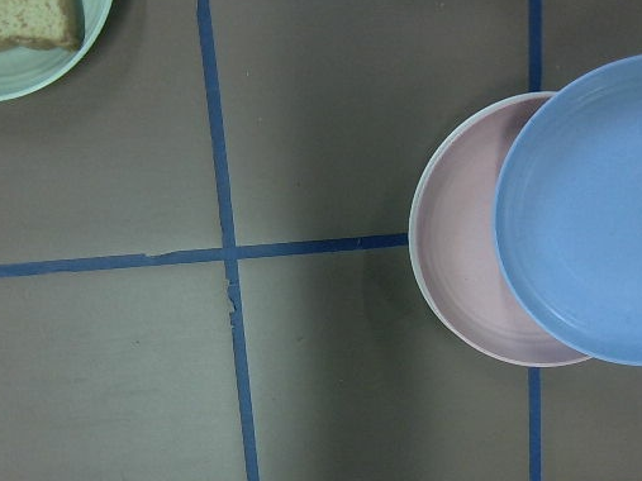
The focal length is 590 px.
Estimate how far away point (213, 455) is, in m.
0.491
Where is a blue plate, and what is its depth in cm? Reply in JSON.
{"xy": [616, 215], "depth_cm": 45.9}
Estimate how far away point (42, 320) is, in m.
0.461
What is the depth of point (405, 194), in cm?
45.9
